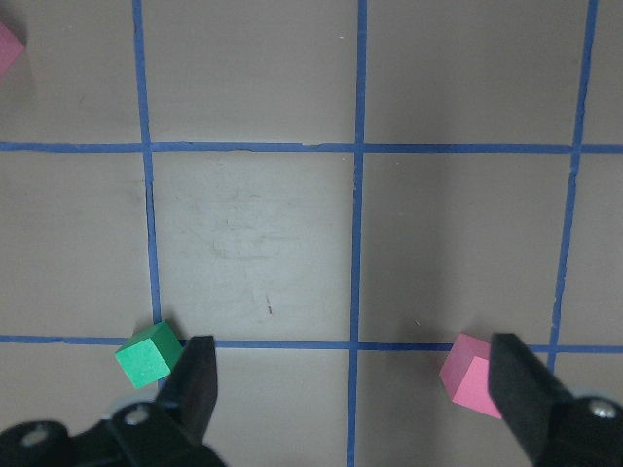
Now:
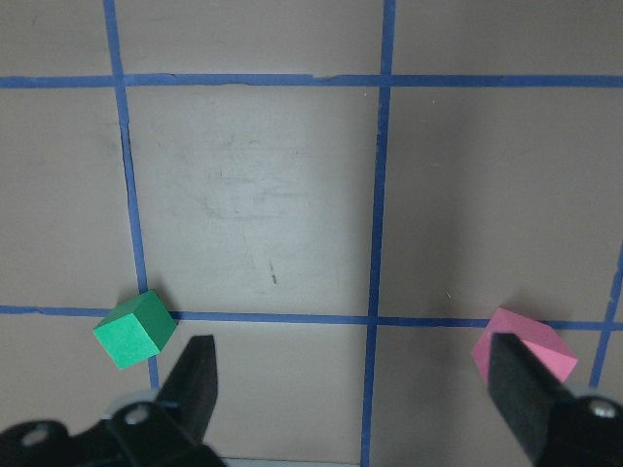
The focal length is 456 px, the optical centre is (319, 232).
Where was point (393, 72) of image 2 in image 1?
[365, 141]
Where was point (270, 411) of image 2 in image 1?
[265, 430]
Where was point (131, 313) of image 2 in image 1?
[149, 338]
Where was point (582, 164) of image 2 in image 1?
[519, 213]
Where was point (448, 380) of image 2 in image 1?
[420, 399]
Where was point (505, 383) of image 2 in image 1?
on the gripper
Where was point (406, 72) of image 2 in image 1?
[375, 141]
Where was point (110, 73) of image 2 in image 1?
[140, 141]
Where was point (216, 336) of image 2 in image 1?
[219, 361]
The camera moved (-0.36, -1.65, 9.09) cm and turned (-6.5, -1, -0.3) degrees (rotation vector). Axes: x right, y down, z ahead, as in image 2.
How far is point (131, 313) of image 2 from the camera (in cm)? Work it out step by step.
Same point in image 1: (149, 338)
Lens distortion: small
Without the rotation = (149, 338) rotated by (6.5, 1, 0.3) degrees = (161, 283)
Parallax in x = 161 - 131 = 30 px
Pixels from centre = 161 - 319 = -158 px
Depth = (focal length × move right - pixels from centre × move ahead) / parallax = (456 × (-0.36) - (-158) × 9.09) / 30 = (-164.16 - (-1436.22)) / 30 = 1272.06 / 30 = 42.4 cm
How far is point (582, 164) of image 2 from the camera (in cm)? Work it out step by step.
Same point in image 1: (519, 213)
Lens distortion: small
Without the rotation = (519, 213) rotated by (6.5, 1, 0.3) degrees = (531, 161)
Parallax in x = 531 - 582 = -51 px
Pixels from centre = 531 - 319 = 212 px
Depth = (focal length × move right - pixels from centre × move ahead) / parallax = (456 × (-0.36) - 212 × 9.09) / (-51) = (-164.16 - 1927.08) / (-51) = -2091.24 / (-51) = 41.0 cm
